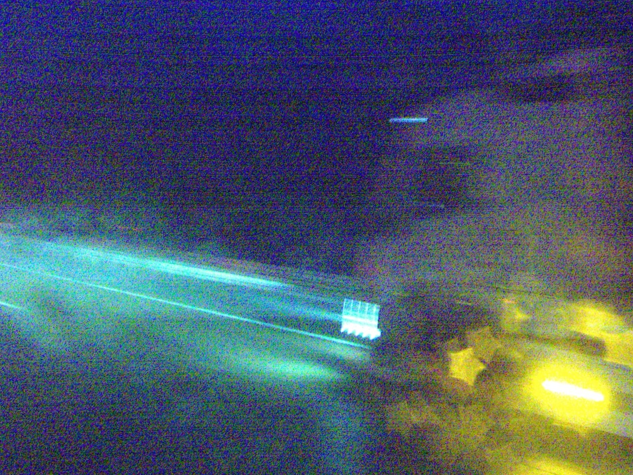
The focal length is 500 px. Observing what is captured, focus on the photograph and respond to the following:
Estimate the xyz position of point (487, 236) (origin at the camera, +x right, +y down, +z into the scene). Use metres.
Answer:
(1.83, -0.01, 5.56)

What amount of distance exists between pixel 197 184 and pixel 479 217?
35247 mm

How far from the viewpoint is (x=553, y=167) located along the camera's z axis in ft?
17.6

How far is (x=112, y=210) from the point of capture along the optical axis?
1750 inches

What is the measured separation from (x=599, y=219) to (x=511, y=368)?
5.43 feet

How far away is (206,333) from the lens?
8.41 m

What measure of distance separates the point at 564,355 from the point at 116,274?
15.8 m

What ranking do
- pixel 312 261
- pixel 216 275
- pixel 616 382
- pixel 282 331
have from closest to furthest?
1. pixel 616 382
2. pixel 282 331
3. pixel 216 275
4. pixel 312 261

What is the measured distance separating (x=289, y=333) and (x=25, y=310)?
15.5 ft

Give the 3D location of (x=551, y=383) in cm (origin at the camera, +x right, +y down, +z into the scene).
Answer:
(232, 139, 509)

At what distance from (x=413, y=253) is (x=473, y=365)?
1.35 metres

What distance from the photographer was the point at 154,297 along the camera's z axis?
40.8 ft

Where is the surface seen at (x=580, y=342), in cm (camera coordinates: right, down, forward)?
(256, 99, 505)

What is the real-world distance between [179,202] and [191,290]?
997 inches

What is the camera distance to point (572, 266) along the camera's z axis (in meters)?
5.16

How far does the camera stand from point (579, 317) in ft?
16.6

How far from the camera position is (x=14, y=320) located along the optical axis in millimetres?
7160

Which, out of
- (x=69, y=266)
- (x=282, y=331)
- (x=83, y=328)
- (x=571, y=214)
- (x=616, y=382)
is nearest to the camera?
(x=616, y=382)

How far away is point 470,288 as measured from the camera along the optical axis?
5.60m

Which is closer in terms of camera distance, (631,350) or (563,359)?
(631,350)

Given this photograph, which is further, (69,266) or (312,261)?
(312,261)

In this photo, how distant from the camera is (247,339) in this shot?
854 centimetres

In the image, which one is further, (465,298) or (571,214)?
(465,298)
